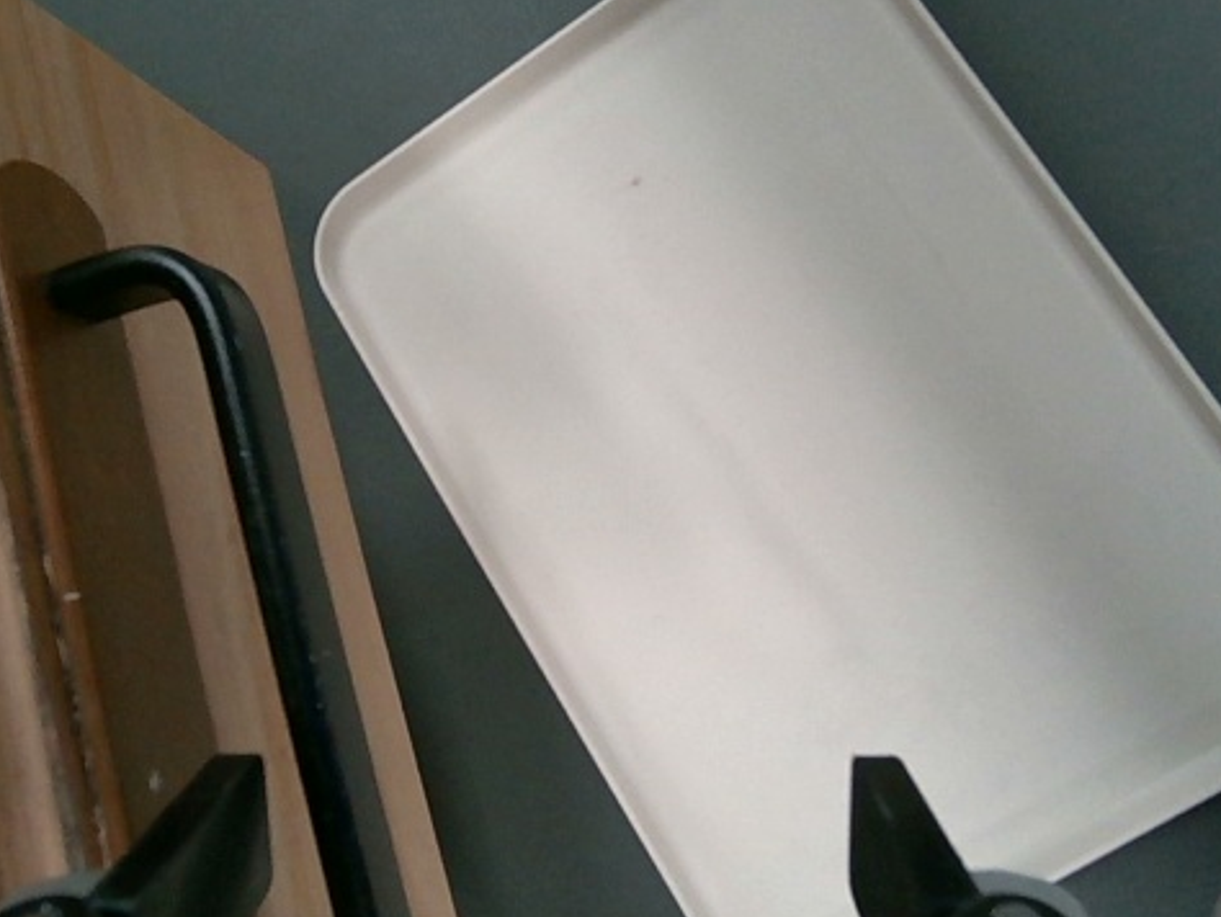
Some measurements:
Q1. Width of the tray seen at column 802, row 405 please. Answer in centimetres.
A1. approximately 27.5 centimetres

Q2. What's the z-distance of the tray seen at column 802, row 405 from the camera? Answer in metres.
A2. approximately 0.398 metres

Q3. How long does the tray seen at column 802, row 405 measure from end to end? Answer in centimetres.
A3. approximately 39.4 centimetres

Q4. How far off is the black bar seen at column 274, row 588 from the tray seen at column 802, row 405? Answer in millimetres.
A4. approximately 278 millimetres

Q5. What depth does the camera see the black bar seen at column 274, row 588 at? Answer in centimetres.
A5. approximately 15.5 centimetres

